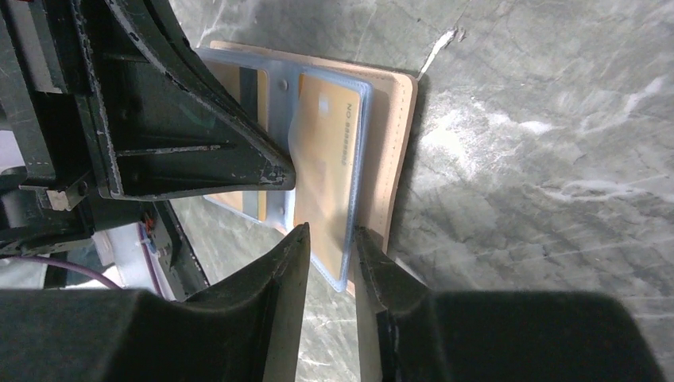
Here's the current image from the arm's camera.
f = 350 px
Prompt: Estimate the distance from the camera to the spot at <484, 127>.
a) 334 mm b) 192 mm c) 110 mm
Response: c) 110 mm

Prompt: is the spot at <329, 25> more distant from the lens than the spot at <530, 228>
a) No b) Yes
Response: b) Yes

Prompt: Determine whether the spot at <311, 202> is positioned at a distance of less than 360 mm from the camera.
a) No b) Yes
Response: b) Yes

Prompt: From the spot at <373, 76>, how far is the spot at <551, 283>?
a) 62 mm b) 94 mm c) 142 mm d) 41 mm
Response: b) 94 mm

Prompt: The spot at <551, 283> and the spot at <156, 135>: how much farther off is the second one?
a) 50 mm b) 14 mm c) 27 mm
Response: a) 50 mm

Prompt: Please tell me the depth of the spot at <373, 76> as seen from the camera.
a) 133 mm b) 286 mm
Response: a) 133 mm

